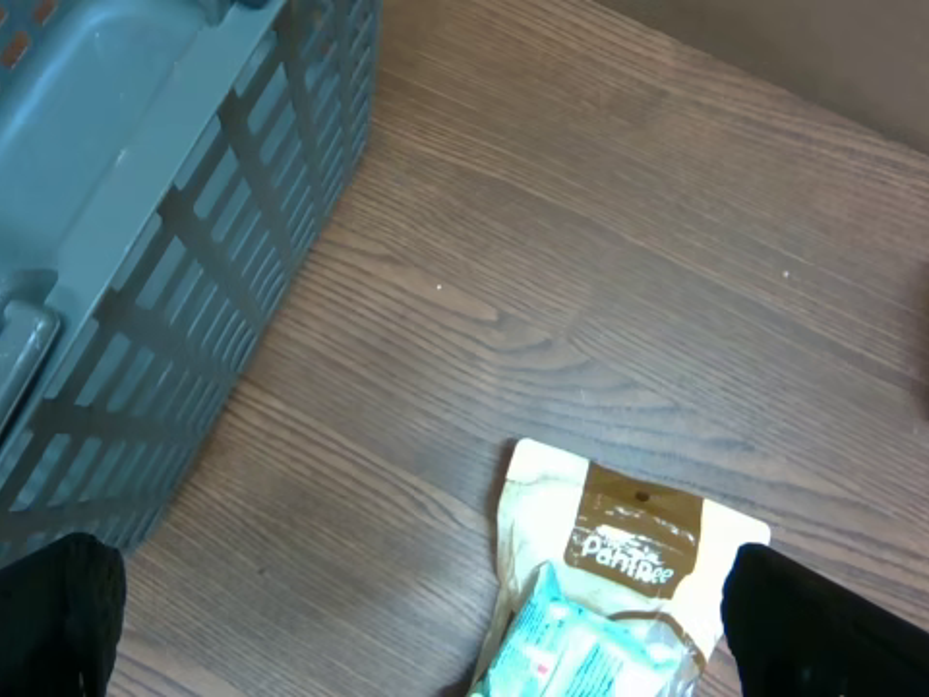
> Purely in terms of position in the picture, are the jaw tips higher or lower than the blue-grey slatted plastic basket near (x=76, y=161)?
Lower.
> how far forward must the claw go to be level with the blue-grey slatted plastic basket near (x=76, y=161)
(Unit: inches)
14.5
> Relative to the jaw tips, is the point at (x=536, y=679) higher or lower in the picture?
Lower.
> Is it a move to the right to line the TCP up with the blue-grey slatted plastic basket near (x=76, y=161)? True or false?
False.
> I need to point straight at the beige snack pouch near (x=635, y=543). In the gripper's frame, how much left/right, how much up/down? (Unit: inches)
right by 4.9; down by 7.2
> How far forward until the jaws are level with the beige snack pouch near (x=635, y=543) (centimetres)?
20.0
